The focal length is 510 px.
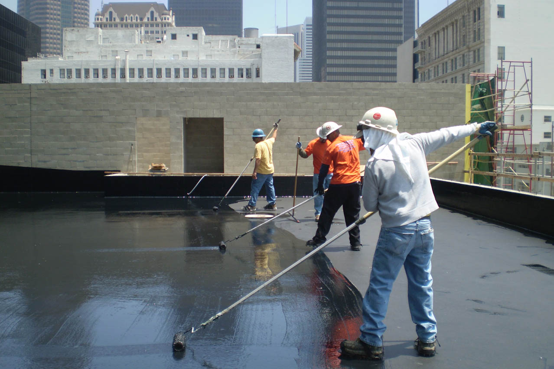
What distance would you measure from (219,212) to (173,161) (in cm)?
702

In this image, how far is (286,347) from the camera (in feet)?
12.5

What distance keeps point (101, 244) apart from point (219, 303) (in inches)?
143

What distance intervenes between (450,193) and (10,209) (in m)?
10.6

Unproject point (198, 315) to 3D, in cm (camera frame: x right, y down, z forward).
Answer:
(-70, 116, 453)

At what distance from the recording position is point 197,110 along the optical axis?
17922 millimetres

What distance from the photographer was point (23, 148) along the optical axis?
1777 centimetres

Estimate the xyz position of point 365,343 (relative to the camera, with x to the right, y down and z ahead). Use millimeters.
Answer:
(614, 1108, 3543)

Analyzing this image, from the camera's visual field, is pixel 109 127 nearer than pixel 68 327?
No

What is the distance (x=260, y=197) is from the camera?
1502 centimetres

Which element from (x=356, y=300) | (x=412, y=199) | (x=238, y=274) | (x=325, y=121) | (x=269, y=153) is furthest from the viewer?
(x=325, y=121)

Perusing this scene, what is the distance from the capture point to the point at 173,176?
15.0 m

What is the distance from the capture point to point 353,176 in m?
7.19

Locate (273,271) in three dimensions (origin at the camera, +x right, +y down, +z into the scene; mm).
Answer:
(-39, 1046, 6102)

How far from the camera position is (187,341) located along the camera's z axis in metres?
3.92

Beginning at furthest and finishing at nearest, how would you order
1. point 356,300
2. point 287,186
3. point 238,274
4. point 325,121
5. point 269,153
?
point 325,121 → point 287,186 → point 269,153 → point 238,274 → point 356,300

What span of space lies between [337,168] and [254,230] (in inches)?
99.7

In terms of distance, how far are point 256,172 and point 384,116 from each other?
24.7ft

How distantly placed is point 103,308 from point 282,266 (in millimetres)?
2364

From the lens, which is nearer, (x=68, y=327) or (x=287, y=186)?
(x=68, y=327)

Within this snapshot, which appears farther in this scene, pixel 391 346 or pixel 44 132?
pixel 44 132

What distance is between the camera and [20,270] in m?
6.14

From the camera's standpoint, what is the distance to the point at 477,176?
20781 mm
